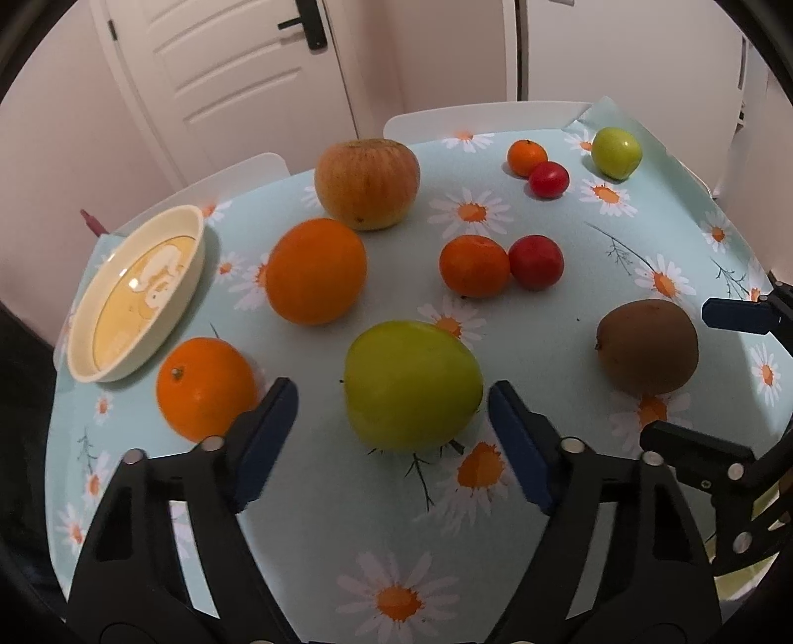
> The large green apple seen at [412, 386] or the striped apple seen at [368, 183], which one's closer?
The large green apple.
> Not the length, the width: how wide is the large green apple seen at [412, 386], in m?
~0.050 m.
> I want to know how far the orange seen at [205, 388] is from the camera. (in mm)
~115 mm.
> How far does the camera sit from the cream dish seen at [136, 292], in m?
~0.223 m.
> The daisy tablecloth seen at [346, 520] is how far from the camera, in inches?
~4.3 in.
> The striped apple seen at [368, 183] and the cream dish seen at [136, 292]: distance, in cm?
~25.5 cm.
